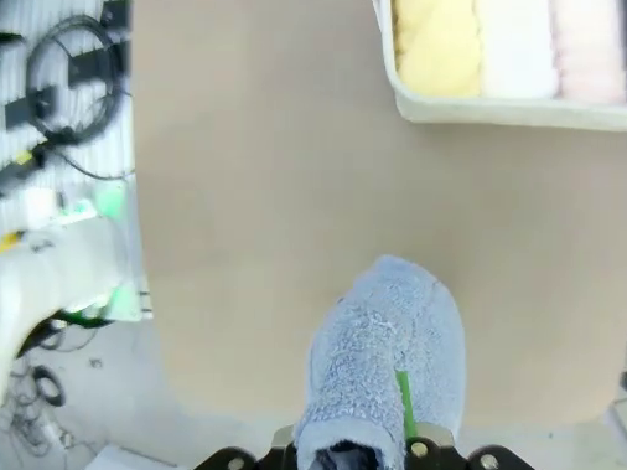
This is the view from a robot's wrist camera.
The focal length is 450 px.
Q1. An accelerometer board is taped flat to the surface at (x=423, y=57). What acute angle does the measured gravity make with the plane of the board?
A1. about 87 deg

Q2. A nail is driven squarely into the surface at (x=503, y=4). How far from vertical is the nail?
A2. about 23 deg

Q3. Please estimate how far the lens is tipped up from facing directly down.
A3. about 17 deg

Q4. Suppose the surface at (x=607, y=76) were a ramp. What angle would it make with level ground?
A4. about 22 deg

